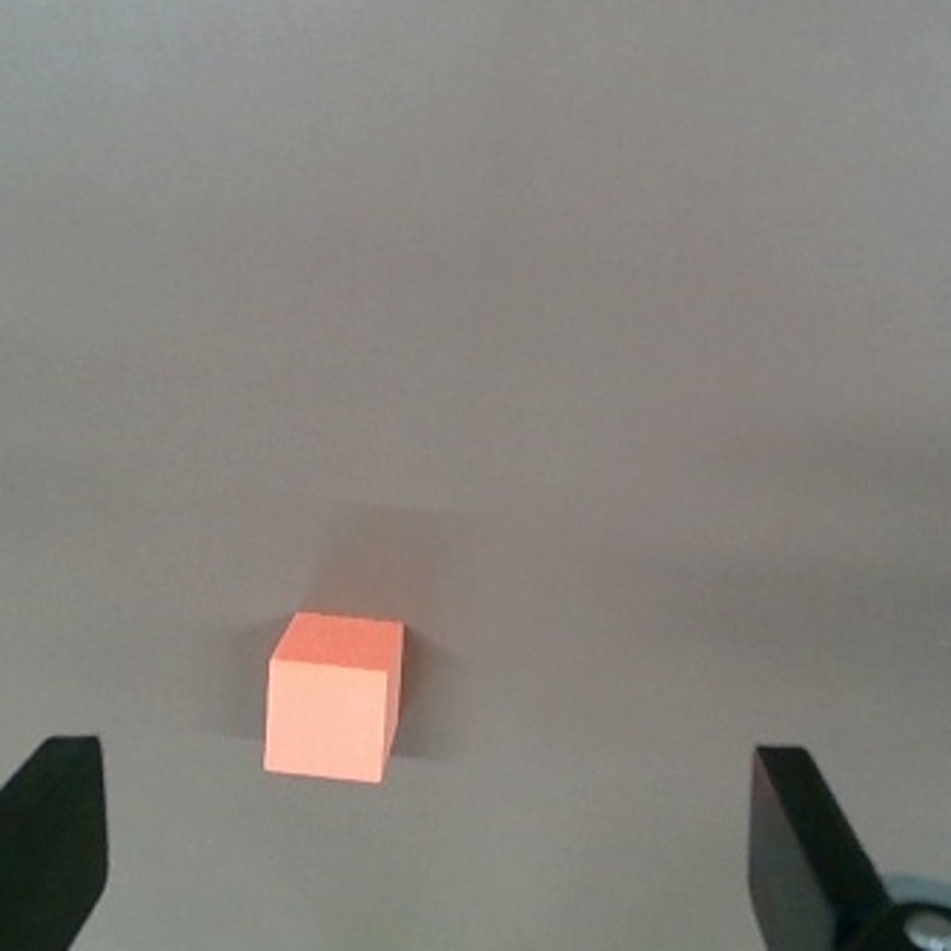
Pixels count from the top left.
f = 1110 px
Q: If the gripper were to line up with the orange block at x=336, y=671, would it shift left or right?
a. left
b. right
A: a
Q: How much does the wrist need to advance for the fingertips to be even with the orange block at x=336, y=671?
a. 60 cm
b. 96 cm
c. 38 cm
d. 153 cm
A: c
